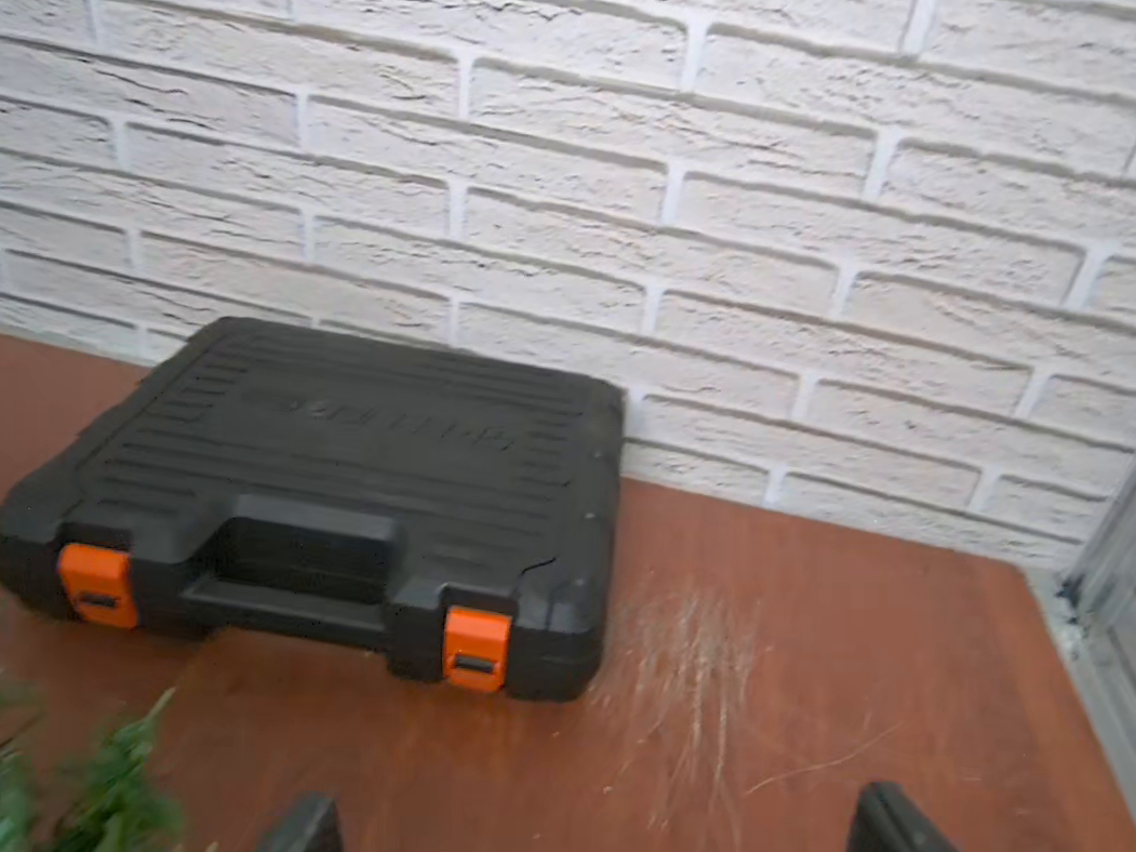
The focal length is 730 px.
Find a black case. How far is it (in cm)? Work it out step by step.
Location: (330, 488)
Edges: (66, 450), (611, 546)
Size in pixels = √((611 - 66)² + (546 - 450)²) = 553 px
True size ≈ 34.6 cm
Distance = focal length · true size / size in pixels = 730 · 34.6 / 553 = 45.7 cm
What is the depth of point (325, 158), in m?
0.59
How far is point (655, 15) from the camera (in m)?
0.50
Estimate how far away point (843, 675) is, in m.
0.51
